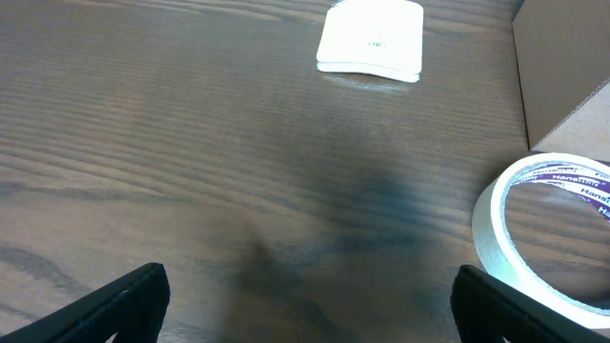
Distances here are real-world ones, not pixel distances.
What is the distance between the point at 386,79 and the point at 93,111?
8.84 inches

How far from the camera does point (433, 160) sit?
204mm

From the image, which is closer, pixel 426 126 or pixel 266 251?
pixel 266 251

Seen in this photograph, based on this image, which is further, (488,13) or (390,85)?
(488,13)

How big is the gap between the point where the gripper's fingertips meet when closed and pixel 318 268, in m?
0.08

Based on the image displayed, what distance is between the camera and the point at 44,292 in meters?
0.17

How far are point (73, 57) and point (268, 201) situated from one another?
0.22 meters

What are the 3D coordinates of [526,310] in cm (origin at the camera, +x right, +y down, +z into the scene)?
(4.7, 3.0, 6.6)

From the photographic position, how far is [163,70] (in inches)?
9.87

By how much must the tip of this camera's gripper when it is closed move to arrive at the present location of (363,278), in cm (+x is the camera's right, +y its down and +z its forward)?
(3.2, 2.5, 7.5)

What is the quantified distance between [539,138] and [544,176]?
28 mm

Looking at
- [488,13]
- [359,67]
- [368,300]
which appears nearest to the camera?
[368,300]

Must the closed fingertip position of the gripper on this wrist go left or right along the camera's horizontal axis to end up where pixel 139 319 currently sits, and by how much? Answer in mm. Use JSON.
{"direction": "left", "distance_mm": 44}

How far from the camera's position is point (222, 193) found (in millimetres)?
198

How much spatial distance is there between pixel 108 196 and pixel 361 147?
170 mm

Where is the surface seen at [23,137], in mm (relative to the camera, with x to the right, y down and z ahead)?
(-208, -25, 224)

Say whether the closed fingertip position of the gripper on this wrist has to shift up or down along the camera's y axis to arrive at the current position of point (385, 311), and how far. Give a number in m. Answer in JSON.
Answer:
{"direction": "down", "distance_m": 0.040}

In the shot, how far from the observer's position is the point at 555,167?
0.577 ft

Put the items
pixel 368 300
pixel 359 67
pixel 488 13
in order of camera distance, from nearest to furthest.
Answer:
pixel 368 300
pixel 359 67
pixel 488 13

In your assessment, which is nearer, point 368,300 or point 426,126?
point 368,300

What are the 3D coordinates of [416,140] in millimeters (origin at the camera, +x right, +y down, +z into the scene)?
(74, -21, 211)

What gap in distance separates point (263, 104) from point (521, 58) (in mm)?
201

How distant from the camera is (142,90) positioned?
242 millimetres

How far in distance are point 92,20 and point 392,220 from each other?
31.9cm

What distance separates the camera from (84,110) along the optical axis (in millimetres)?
234

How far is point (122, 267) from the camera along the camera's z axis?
178 mm

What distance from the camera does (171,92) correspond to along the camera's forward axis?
23.9cm
